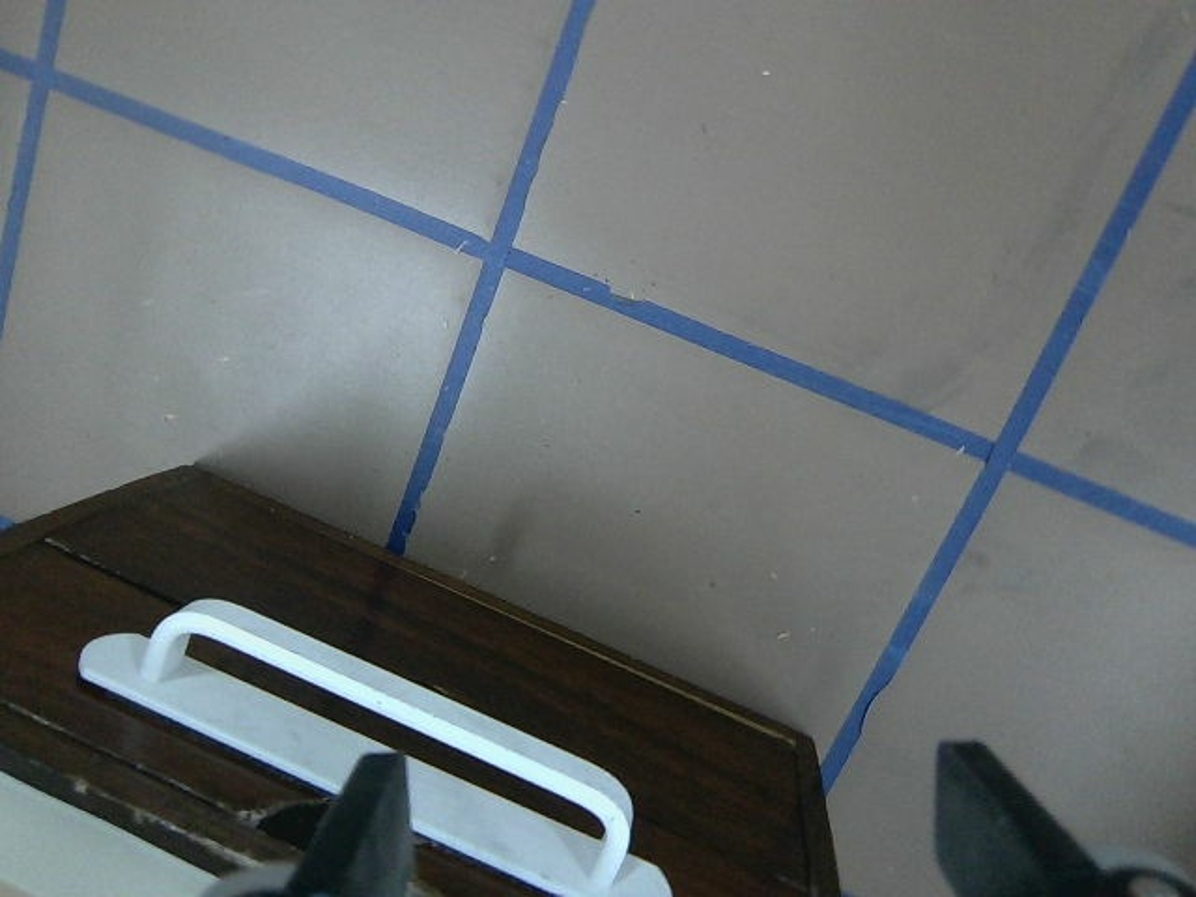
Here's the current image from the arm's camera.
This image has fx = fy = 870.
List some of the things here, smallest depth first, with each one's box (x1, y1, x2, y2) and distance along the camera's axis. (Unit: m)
white handle: [140, 600, 632, 893]; 0.268 m
dark brown wooden box: [0, 467, 839, 897]; 0.346 m

